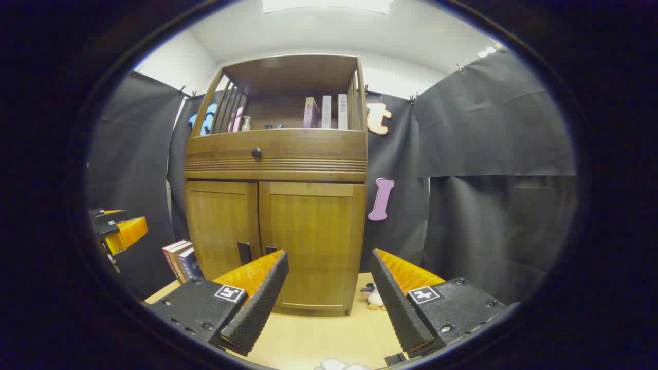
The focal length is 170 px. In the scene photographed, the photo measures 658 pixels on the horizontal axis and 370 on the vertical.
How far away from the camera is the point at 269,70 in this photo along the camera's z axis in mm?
452

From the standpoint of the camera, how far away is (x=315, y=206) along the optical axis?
391 mm

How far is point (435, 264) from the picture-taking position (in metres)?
0.730

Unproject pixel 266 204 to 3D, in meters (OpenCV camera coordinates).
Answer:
(-0.159, 0.044, 0.384)

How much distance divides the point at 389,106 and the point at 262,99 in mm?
813

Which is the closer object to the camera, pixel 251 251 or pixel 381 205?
pixel 251 251

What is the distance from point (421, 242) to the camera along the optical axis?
96.6 centimetres

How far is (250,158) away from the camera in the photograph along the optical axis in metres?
0.375

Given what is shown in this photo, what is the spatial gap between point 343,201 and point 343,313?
44.9 cm

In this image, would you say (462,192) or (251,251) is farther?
(462,192)

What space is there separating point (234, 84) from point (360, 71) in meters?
0.527

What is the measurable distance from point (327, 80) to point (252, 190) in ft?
1.964

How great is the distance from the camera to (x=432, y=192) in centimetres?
86.9

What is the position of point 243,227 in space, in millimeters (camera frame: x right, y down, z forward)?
(-231, 118, 383)

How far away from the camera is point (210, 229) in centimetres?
37.6

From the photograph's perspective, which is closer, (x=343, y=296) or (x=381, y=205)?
(x=343, y=296)

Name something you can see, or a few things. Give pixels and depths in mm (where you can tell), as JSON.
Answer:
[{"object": "small penguin toy", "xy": [372, 297]}, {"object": "handles", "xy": [244, 252], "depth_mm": 374}, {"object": "wooden shoe cabinet", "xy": [277, 154], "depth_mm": 378}]

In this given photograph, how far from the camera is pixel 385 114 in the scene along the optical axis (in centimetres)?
94.1
